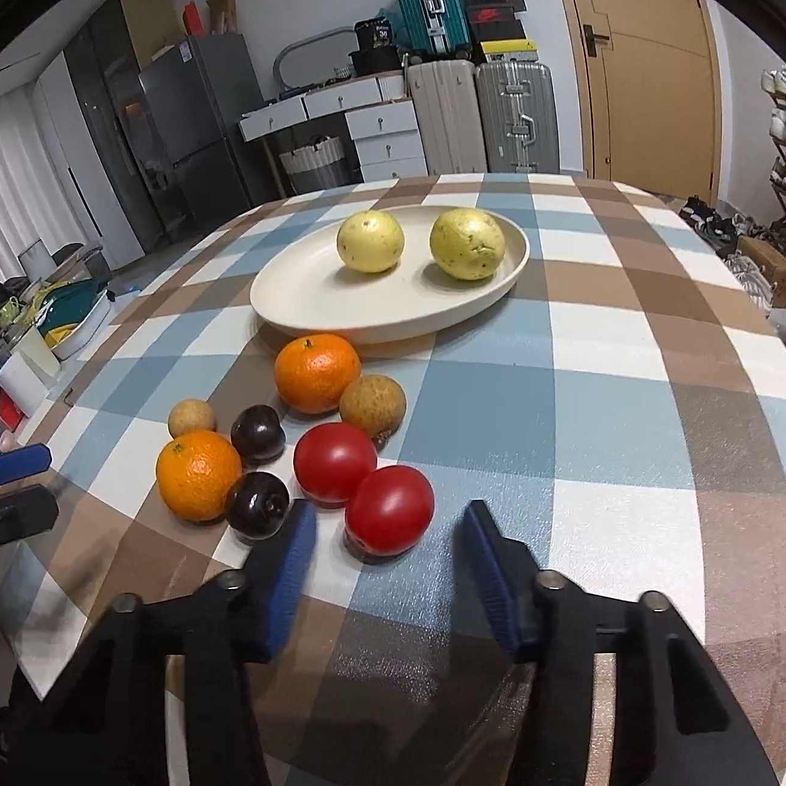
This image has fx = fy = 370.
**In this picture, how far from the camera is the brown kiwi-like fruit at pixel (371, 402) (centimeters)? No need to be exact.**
Approx. 15 cm.

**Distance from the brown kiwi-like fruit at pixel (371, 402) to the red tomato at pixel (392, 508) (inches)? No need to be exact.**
Approx. 2 in.

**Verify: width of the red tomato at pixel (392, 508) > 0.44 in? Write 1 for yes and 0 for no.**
1

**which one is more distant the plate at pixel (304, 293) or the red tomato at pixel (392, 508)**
The plate.

